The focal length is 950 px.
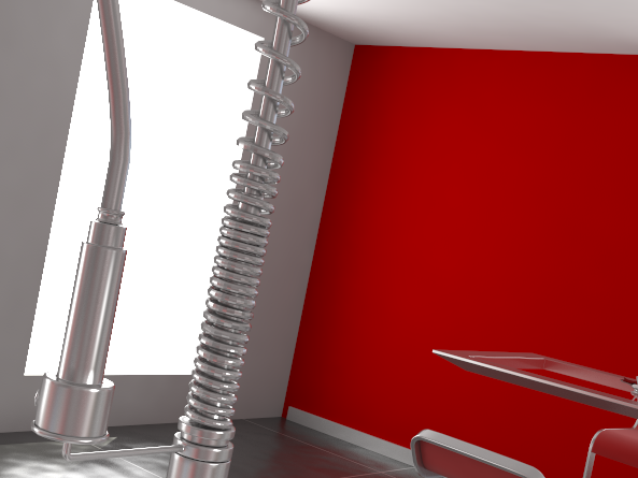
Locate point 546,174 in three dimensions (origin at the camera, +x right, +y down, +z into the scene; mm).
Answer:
(1308, -371, 5608)

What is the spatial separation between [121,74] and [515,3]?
4.51m

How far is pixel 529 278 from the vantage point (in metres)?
5.59

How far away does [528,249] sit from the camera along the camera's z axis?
221 inches

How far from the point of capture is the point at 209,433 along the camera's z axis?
0.62 m

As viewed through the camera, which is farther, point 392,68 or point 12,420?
point 392,68

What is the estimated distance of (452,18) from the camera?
5.32 metres

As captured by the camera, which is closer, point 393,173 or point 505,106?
point 505,106

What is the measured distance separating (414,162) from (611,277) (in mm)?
1467

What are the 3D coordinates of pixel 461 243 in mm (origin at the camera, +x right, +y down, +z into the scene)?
(863, 28, 5882)

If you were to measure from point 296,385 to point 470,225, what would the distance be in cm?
166

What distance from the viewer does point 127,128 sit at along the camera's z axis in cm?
54

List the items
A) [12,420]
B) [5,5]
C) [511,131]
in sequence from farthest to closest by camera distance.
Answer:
1. [511,131]
2. [12,420]
3. [5,5]

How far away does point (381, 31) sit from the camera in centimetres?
598

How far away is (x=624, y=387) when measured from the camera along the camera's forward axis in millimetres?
3300

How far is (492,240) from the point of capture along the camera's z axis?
5.76 meters

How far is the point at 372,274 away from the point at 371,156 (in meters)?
0.79

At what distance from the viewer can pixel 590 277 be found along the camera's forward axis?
5.38 meters

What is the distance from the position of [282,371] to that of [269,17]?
2.35m

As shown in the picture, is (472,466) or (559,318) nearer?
(472,466)

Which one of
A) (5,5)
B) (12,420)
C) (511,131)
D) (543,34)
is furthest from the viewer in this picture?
(511,131)

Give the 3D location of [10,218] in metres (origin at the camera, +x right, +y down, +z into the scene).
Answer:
(-1.51, -0.10, 4.59)

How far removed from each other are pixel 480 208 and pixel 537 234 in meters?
0.40
